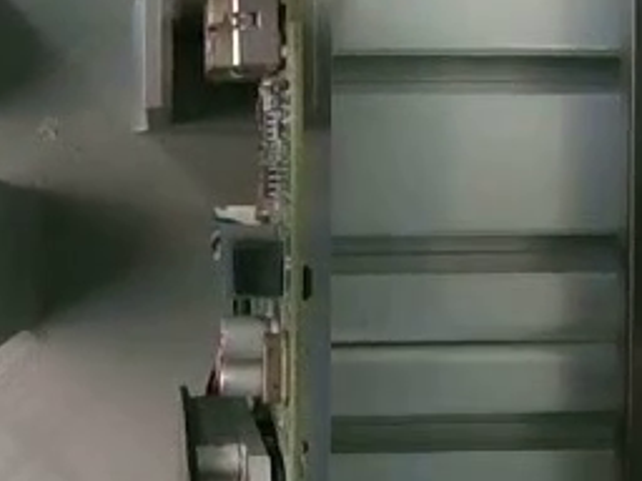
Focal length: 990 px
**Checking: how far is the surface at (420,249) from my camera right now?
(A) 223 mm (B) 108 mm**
A

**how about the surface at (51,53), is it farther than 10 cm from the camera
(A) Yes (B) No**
A

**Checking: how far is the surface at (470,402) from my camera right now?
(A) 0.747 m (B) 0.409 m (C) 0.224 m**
C

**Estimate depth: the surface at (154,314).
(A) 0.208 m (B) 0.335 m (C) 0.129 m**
A

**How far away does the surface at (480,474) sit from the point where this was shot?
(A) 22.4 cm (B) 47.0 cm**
A

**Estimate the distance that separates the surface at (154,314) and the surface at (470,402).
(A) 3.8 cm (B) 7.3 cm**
B

